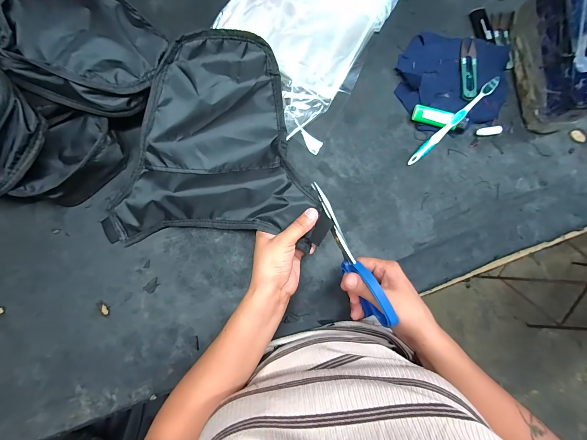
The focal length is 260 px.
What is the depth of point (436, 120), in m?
0.40
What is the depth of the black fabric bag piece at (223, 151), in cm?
35.9
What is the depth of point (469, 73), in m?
0.41
